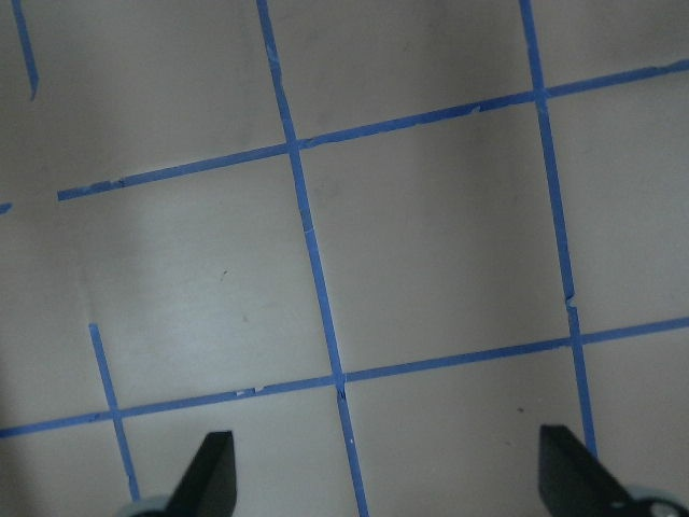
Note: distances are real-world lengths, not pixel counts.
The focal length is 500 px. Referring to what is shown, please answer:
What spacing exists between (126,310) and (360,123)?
30.9 centimetres

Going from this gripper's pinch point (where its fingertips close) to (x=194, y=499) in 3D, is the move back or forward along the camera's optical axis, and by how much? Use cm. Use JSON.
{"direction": "back", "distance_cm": 4.9}

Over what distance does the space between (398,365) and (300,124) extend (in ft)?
0.85

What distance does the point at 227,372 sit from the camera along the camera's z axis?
51.9 cm

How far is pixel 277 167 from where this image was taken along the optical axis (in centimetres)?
49.0

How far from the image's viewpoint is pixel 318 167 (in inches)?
19.16

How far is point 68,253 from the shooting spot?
1.698ft

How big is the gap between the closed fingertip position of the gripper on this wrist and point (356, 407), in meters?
0.37

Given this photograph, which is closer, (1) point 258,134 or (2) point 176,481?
(1) point 258,134

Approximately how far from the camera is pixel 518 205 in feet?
1.56

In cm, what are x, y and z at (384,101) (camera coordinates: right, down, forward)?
(3.2, -14.6, 47.4)

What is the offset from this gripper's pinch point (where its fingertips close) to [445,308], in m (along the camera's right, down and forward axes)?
(0.083, -0.007, 0.334)

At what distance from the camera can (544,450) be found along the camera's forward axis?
0.465 feet

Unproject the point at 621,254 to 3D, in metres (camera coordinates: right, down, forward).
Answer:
(0.259, -0.001, 0.474)

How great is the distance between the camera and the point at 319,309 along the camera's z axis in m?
0.50

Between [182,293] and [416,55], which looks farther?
[182,293]

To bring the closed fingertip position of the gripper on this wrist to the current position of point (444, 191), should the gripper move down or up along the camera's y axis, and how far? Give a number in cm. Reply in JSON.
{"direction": "up", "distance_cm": 12.2}

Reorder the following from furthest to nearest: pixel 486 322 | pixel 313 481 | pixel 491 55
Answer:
pixel 313 481 > pixel 486 322 > pixel 491 55

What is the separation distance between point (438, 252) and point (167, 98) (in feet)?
1.01

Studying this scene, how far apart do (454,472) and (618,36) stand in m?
0.45

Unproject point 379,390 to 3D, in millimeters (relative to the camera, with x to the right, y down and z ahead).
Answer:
(29, 138, 509)

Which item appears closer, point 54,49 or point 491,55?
point 491,55

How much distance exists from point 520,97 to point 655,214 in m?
0.17

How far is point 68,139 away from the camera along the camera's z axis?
1.650 ft

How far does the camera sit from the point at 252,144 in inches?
19.25

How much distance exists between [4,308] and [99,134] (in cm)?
21.7

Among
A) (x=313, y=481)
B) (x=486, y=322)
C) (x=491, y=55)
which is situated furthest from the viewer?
(x=313, y=481)
